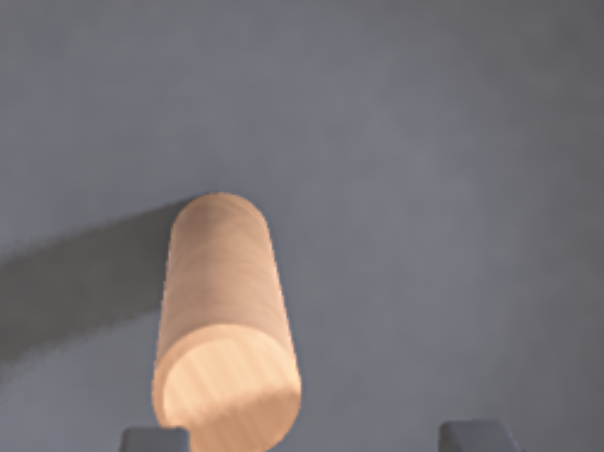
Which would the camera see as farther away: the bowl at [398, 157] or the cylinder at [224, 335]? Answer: bowl
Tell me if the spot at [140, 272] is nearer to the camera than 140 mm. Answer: No
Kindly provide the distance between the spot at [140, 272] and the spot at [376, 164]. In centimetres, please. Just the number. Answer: 5.0
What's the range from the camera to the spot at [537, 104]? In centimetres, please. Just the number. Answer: 20.4
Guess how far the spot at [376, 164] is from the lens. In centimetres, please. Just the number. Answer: 21.1
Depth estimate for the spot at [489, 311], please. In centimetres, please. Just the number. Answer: 22.0
